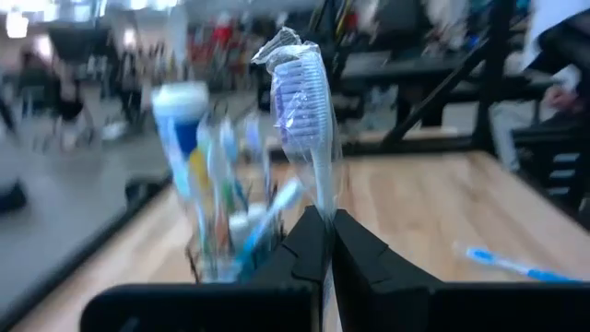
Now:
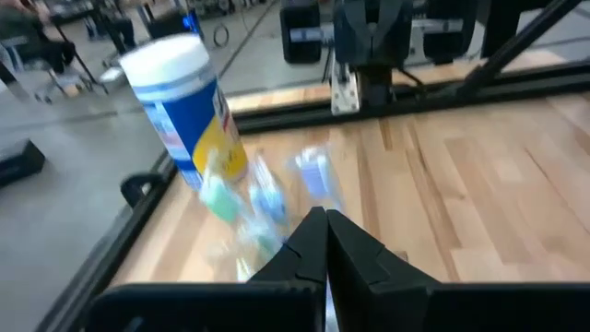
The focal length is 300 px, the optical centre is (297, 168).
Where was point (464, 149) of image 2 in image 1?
[379, 179]
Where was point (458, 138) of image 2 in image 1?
[377, 173]
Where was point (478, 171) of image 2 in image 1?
[384, 191]
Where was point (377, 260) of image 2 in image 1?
on the gripper
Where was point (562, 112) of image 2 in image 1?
[449, 163]
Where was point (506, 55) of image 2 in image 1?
[412, 123]
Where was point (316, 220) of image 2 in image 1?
on the gripper
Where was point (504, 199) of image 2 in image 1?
[395, 205]
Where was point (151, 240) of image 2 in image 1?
[144, 221]
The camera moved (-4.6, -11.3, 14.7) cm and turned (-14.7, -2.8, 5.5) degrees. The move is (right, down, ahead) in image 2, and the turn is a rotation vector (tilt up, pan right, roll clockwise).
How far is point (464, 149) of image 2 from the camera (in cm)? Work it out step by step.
Match in image 1: (379, 179)
Lens distortion: small
Corrected for the turn = (379, 179) rotated by (14.7, 2.8, -5.5) degrees = (394, 91)
Parallax in x = 394 - 464 = -70 px
Pixels from centre = 394 - 297 = 97 px
Depth = (focal length · move right - pixels from centre · move ahead) / parallax = (300 · (-4.6) - 97 · 14.7) / (-70) = (-1380 - 1425.9) / (-70) = -2805.9 / (-70) = 40.1 cm
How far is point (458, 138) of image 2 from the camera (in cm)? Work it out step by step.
Match in image 1: (377, 173)
Lens distortion: small
Corrected for the turn = (377, 173) rotated by (14.7, 2.8, -5.5) degrees = (392, 85)
Parallax in x = 392 - 458 = -66 px
Pixels from centre = 392 - 297 = 95 px
Depth = (focal length · move right - pixels from centre · move ahead) / parallax = (300 · (-4.6) - 95 · 14.7) / (-66) = (-1380 - 1396.5) / (-66) = -2776.5 / (-66) = 42.1 cm
